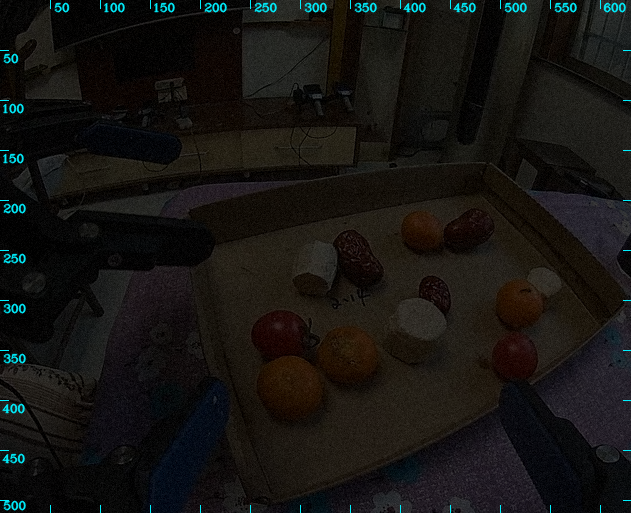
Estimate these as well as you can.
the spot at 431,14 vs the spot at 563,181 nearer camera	The spot at 563,181.
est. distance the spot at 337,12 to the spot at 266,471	2.01 metres.
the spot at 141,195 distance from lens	1.79 metres.
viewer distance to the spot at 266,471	0.16 metres.
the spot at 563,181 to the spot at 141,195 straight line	2.04 metres.
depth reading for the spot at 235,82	1.87 metres.
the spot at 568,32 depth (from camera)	1.31 metres.
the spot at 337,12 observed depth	1.57 metres.
